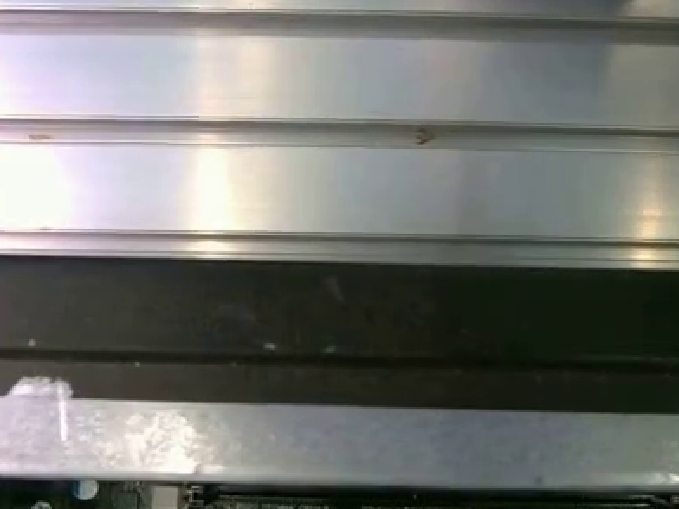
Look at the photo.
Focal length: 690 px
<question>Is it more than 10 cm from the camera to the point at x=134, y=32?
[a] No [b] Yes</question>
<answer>[b]</answer>
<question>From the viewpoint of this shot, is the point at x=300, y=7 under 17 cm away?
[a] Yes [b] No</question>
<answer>[b]</answer>
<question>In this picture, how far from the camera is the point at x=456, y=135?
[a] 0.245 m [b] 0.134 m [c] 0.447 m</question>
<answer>[a]</answer>
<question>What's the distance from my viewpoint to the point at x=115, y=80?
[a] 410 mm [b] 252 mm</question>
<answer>[b]</answer>
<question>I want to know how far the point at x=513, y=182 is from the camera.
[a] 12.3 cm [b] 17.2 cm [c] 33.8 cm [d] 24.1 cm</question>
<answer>[d]</answer>
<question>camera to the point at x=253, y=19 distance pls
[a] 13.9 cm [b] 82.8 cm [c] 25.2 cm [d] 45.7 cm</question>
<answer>[c]</answer>
